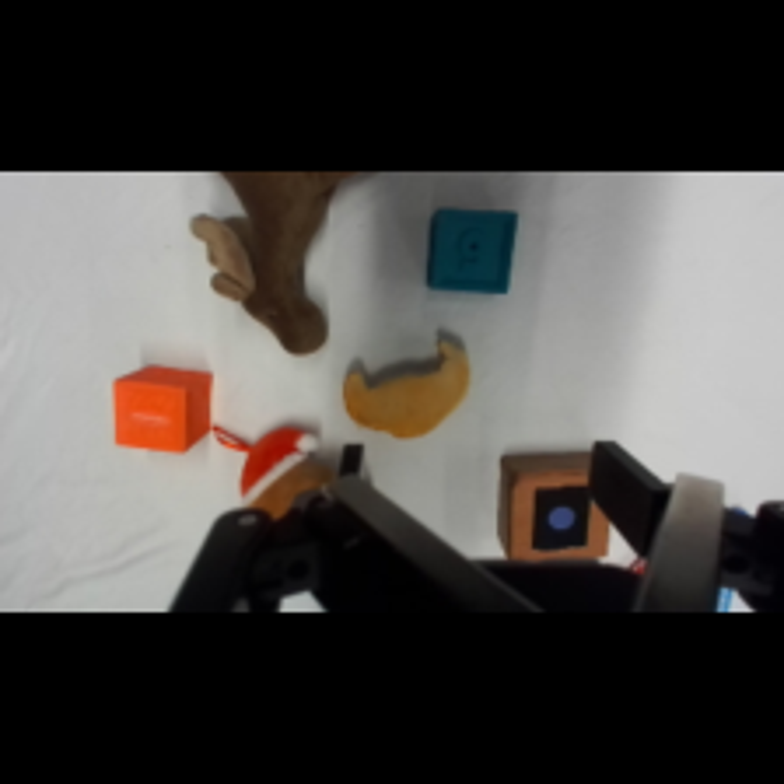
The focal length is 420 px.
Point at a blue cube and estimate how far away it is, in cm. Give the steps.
Pixel: (474, 250)
Endpoints: (428, 248), (512, 253)
Span in pixels = √((512 − 428)² + (253 − 248)²) = 84 px
Real span ≈ 6.0 cm
Depth = focal length × real span ÷ span in pixels = 420 × 6.0 ÷ 84 = 30.0 cm
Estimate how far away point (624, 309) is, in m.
0.363
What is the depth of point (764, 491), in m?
0.409
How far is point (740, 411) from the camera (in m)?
0.387
